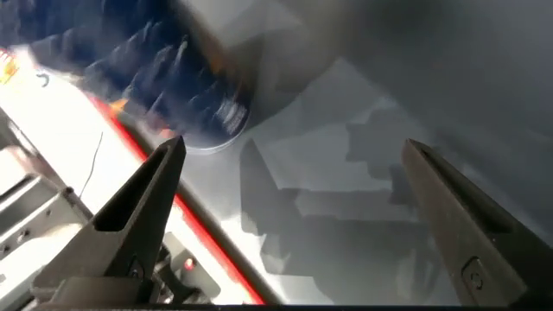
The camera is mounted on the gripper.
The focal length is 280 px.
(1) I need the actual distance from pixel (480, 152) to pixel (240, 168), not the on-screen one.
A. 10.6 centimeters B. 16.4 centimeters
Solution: B
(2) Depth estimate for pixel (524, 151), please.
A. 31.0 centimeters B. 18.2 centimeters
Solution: B
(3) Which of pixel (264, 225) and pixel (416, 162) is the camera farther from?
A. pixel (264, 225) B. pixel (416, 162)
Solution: A
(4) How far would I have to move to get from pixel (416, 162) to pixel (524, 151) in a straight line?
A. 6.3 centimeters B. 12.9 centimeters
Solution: B
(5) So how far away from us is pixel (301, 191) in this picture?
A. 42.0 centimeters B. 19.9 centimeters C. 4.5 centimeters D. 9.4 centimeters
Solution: B
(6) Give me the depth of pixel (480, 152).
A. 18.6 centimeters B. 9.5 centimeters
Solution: A
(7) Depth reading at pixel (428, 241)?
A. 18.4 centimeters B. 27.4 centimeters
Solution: A
